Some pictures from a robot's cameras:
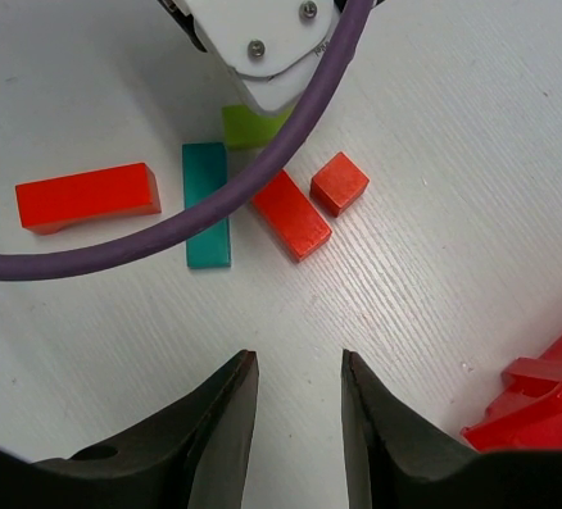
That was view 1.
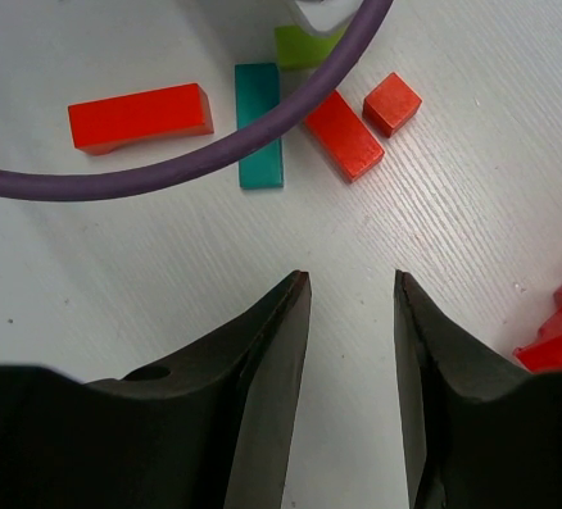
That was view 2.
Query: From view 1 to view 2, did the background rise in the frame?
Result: Yes
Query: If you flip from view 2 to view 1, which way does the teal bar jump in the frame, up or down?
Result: Down
